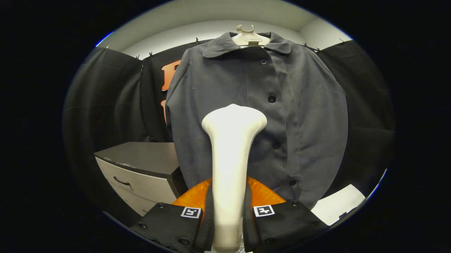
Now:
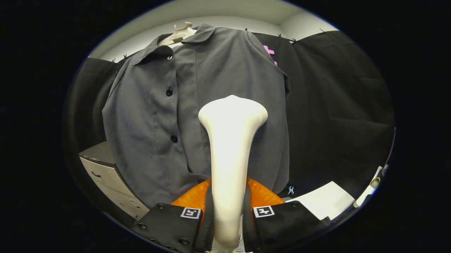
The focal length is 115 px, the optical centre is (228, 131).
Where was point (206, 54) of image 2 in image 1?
[291, 67]
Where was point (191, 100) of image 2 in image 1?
[293, 109]
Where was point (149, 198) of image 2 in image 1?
hidden
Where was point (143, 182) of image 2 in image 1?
hidden
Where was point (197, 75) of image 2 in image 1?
[293, 86]
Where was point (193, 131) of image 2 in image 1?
[295, 137]
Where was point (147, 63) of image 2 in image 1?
[227, 59]
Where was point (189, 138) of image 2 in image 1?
[291, 144]
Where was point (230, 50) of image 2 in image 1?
[308, 68]
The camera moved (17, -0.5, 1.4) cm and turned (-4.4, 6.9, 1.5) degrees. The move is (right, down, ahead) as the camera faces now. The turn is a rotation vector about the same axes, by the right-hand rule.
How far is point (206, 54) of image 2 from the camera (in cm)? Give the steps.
In image 1: (291, 67)
Lens distortion: too large to triangulate
Depth ≈ 18.6 cm
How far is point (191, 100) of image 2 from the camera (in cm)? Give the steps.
In image 1: (293, 109)
Lens distortion: too large to triangulate
Depth ≈ 19.6 cm
